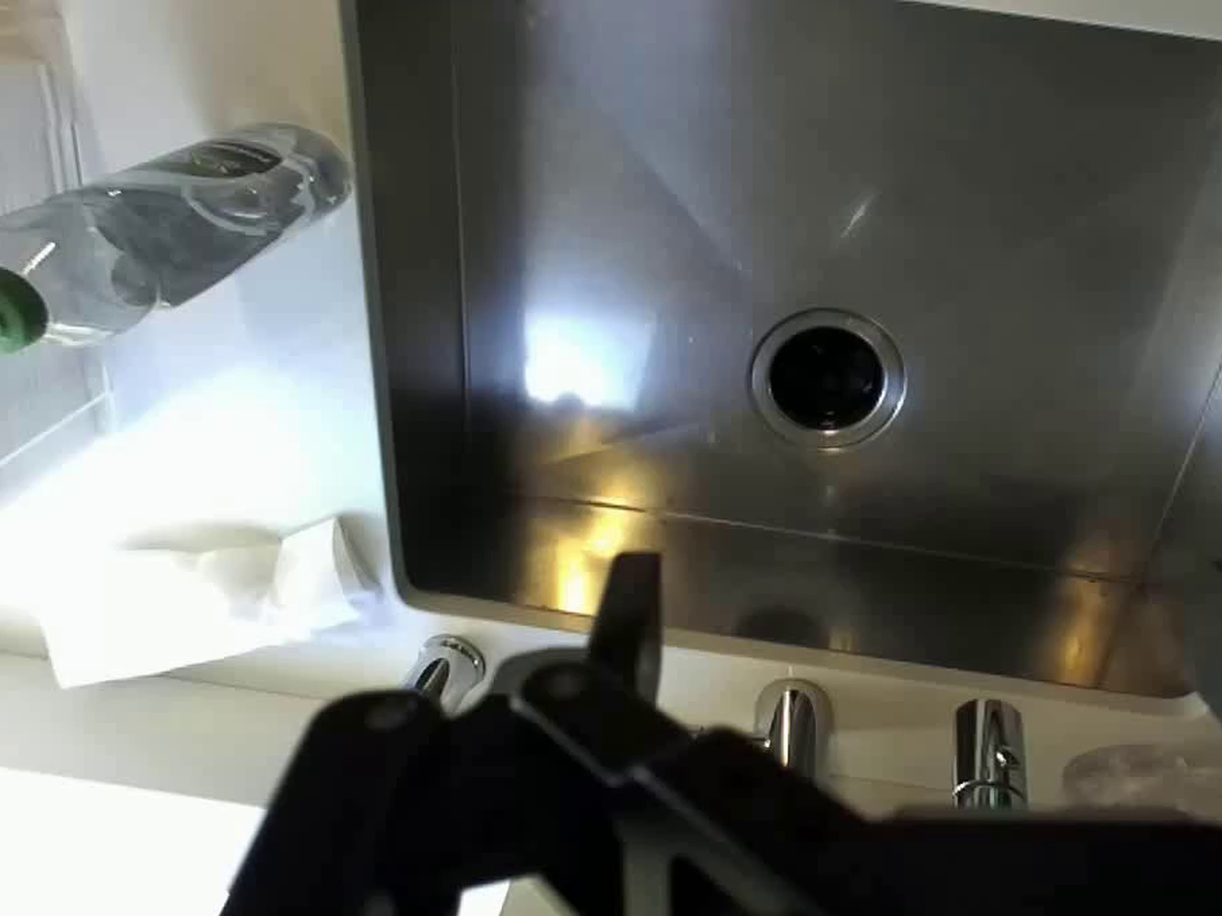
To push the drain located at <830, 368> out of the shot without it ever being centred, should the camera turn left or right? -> left
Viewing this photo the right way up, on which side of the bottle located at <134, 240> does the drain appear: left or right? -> right
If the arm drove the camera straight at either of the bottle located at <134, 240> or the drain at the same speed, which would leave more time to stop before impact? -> the drain
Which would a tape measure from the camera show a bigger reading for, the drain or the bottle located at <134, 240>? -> the drain
